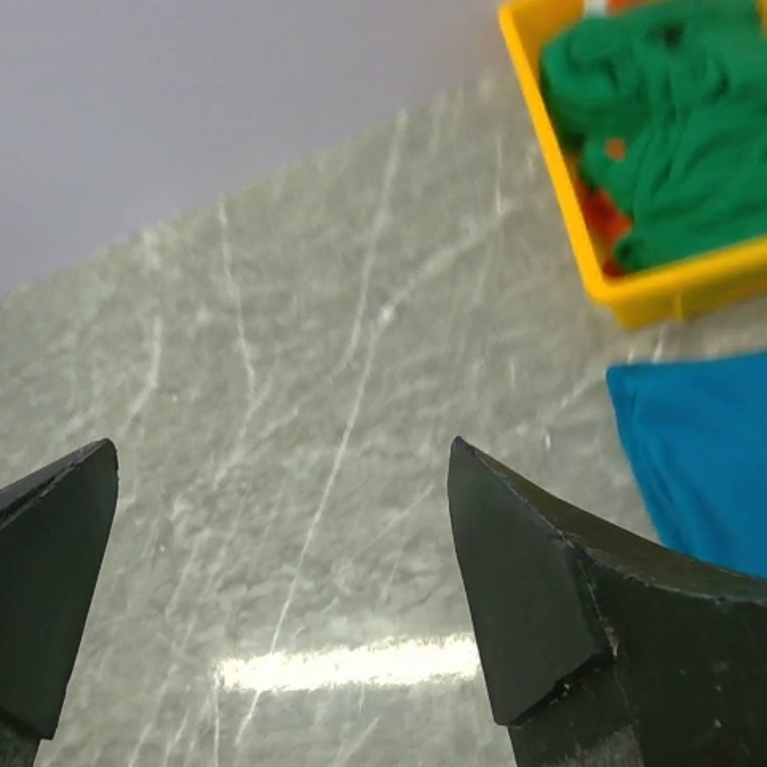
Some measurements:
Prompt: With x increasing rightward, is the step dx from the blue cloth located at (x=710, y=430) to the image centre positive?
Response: no

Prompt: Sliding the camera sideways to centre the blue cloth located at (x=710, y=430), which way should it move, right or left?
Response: right

